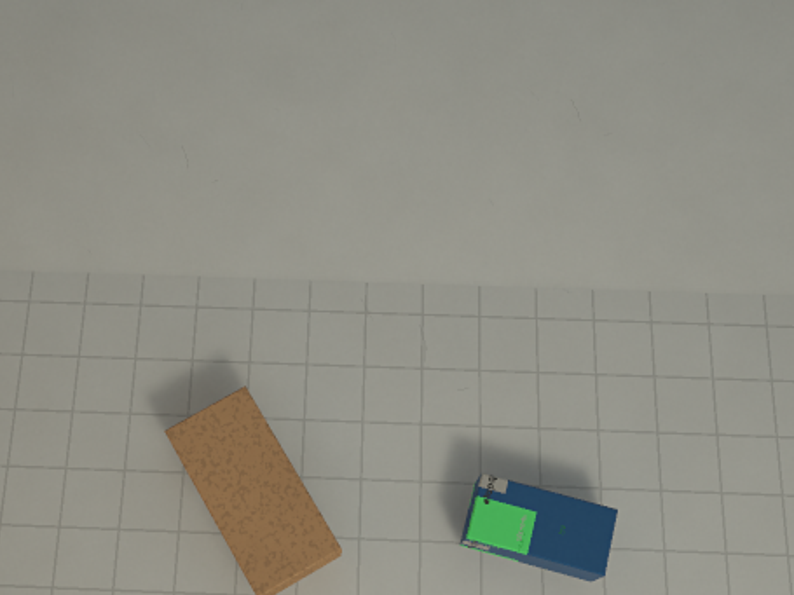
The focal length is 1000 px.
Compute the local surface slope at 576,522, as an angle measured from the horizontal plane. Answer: ~0 degrees.
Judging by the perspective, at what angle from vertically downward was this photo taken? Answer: ~22 degrees.
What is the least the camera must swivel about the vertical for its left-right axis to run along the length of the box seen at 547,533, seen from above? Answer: ~14 degrees.
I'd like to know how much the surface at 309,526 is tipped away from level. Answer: ~0 degrees.
